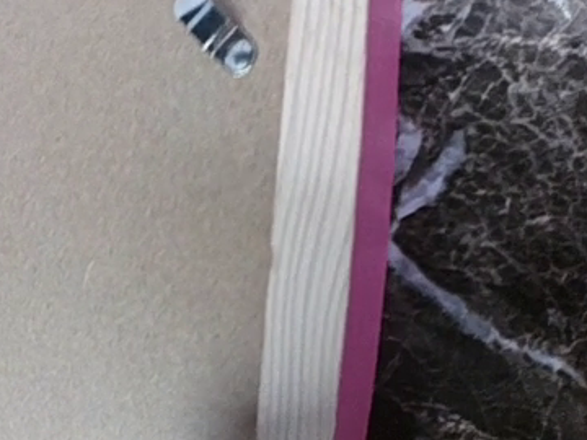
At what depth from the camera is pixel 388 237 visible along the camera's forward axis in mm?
103

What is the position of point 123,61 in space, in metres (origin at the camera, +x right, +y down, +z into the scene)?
(-0.042, -0.040, 0.130)

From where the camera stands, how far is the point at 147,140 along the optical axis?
0.125 metres

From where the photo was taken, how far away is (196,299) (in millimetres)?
117

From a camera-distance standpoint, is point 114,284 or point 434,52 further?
point 114,284

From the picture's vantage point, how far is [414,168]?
0.337 feet

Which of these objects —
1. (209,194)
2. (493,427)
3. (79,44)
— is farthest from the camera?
(79,44)

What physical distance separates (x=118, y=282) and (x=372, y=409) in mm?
66

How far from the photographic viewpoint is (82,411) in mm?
133

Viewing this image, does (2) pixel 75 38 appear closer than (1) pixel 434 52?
No

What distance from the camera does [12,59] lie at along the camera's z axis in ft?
0.501

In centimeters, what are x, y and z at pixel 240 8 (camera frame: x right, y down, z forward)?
(-1.1, -4.6, 11.5)

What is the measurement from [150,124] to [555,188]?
0.287 ft

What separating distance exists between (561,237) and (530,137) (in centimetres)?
1.8

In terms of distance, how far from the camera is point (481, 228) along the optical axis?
97 mm

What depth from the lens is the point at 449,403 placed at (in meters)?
0.097

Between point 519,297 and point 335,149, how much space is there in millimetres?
42

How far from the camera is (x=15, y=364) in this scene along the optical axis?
0.480 ft

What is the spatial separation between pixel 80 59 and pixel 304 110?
73 mm

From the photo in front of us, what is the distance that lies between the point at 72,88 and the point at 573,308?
129 mm

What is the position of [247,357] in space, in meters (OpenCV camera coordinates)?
(-0.009, 0.028, 0.110)

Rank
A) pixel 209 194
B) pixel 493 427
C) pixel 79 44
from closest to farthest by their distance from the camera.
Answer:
1. pixel 493 427
2. pixel 209 194
3. pixel 79 44
